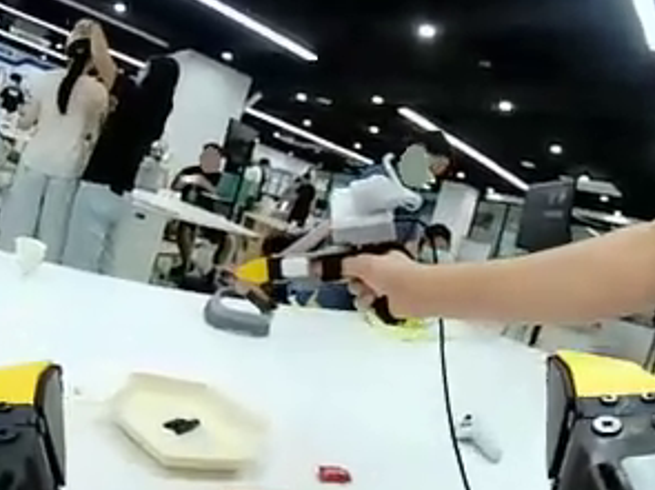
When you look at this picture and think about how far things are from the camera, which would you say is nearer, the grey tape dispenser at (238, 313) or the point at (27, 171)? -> The grey tape dispenser at (238, 313).
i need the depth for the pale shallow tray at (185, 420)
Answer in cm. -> 59.5 centimetres.
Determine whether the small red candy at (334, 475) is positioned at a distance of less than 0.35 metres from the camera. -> No.
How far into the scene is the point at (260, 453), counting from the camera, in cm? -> 60.5 centimetres.
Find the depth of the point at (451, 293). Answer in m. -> 0.464 metres.
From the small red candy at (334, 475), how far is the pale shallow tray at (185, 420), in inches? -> 8.3 inches.
